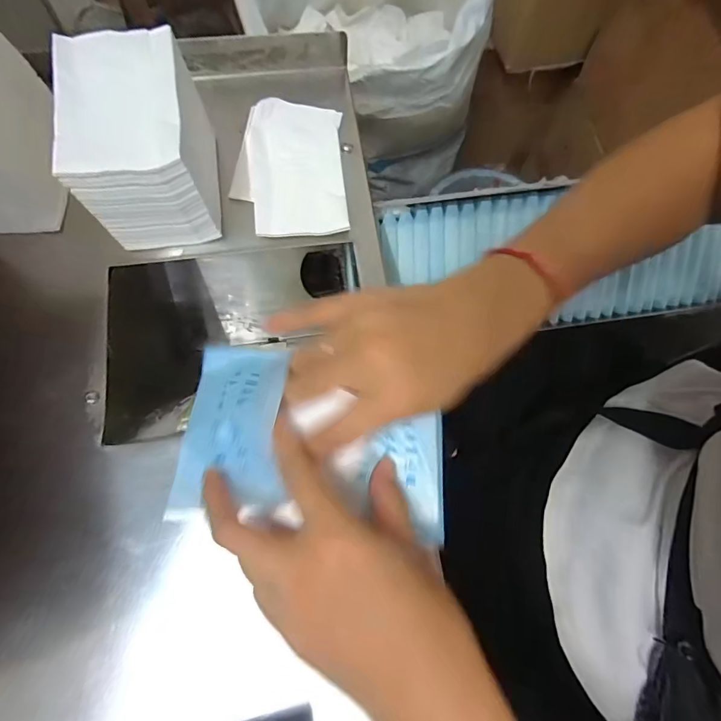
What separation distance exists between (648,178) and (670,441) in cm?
17.7

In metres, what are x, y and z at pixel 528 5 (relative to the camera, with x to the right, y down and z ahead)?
(0.303, -0.643, 0.768)

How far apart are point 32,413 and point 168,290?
192 millimetres

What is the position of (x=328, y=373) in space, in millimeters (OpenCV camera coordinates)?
(-18, 7, 236)

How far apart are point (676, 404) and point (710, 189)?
155mm

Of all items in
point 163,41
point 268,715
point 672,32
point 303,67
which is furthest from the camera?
point 672,32

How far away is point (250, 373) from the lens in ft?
0.900

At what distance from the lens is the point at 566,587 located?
1.051 ft

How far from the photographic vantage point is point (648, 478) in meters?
0.307

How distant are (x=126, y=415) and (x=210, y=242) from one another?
138 mm

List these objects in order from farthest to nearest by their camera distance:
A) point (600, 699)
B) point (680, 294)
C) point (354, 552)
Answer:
point (680, 294)
point (600, 699)
point (354, 552)

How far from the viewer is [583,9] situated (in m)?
0.762

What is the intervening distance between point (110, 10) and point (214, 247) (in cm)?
134.9

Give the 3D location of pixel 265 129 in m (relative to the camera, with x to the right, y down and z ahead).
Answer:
(-0.073, -0.179, 0.330)

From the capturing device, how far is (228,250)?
0.307m

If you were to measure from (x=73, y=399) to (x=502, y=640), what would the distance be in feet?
1.361

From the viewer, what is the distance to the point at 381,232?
367mm

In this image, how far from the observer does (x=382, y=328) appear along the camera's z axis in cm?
22.0

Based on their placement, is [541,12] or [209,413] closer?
[209,413]

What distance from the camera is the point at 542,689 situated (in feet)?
1.249

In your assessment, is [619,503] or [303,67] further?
[303,67]

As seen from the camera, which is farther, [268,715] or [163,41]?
[163,41]

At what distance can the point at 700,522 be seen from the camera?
0.738 ft
